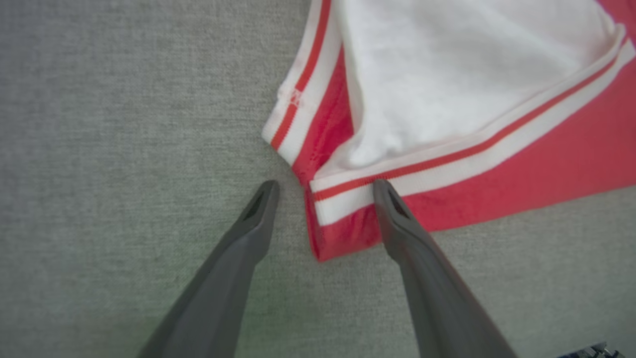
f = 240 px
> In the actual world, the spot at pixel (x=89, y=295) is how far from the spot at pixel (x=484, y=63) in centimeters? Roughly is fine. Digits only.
18
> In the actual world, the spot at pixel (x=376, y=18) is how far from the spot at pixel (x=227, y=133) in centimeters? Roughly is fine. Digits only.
7
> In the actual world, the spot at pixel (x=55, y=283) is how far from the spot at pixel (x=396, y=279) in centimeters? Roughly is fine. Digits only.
13
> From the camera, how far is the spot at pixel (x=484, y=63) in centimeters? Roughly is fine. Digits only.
10
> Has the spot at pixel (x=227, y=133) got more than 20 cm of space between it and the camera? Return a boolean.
False
